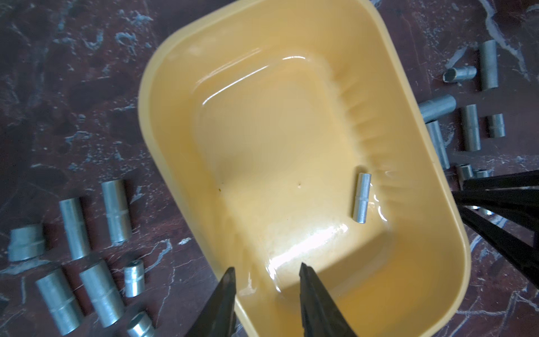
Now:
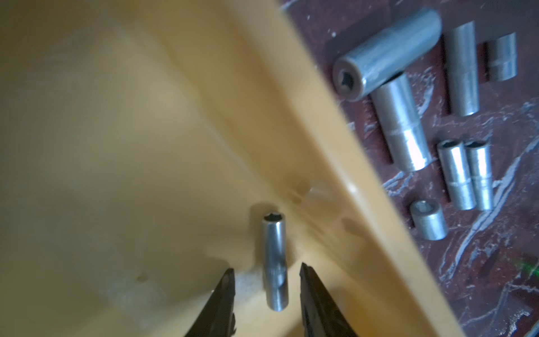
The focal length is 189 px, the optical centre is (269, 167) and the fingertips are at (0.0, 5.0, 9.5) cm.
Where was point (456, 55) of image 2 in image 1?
[466, 119]
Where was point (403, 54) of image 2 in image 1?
[437, 112]
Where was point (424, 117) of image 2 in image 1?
[447, 148]
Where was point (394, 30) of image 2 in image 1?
[433, 101]
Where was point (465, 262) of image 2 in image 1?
[476, 256]
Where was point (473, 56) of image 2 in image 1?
[476, 120]
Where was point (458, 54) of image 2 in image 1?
[467, 118]
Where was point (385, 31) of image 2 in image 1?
[428, 101]
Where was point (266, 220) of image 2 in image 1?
[363, 171]
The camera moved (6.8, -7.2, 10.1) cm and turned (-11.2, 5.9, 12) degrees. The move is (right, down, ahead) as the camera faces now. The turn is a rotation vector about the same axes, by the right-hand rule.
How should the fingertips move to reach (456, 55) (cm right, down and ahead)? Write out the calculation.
Same point in image 1: (466, 119)
Lens distortion: small
Without the rotation = (466, 119) rotated by (11.2, -5.9, -12) degrees = (427, 45)
Shift in x = 427 - 456 = -29 px
Pixels from centre = 427 - 269 = 158 px
Depth = (focal length * move right - pixels from centre * move ahead) / shift = (189 * 6.8 - 158 * 10.1) / (-29) = (1285.2 - 1595.8) / (-29) = -310.6 / (-29) = 10.7 cm
Right of the camera: about 10.6 cm
Down from the camera: about -6.0 cm
From the fingertips = (right, down, depth) - fingertips = (10.6, -6.0, 10.7) - (0.0, 5.0, 9.5) = (10.6, -11.0, 1.2) cm
Between the fingers? no
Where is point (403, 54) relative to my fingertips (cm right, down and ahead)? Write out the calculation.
Same point in image 1: (437, 112)
Lens distortion: small, but non-square pixels can throw off triangulation
Depth: about 8.3 cm
Right of the camera: about 6.0 cm
Down from the camera: about -4.7 cm
From the fingertips = (right, down, depth) - fingertips = (6.0, -4.7, 8.3) - (0.0, 5.0, 9.5) = (6.0, -9.7, -1.2) cm
Between the fingers? no
